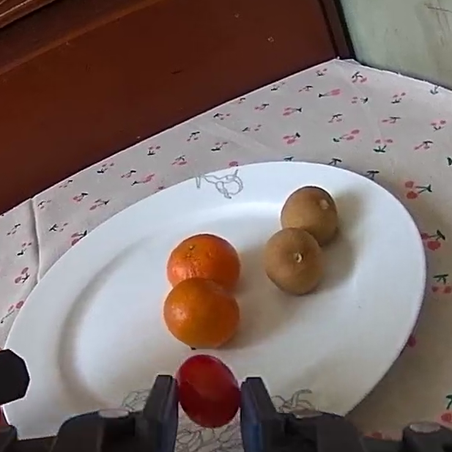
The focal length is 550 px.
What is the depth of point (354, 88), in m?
0.39
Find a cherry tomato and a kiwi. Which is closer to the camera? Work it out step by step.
Cherry tomato: pixel (210, 395), depth ≈ 13.6 cm
Kiwi: pixel (291, 256), depth ≈ 22.3 cm
Compare the depths: 13.6 < 22.3
Answer: cherry tomato
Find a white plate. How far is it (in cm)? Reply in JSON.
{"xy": [92, 338], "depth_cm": 26.0}
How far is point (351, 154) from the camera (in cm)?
31.6
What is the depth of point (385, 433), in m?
0.17
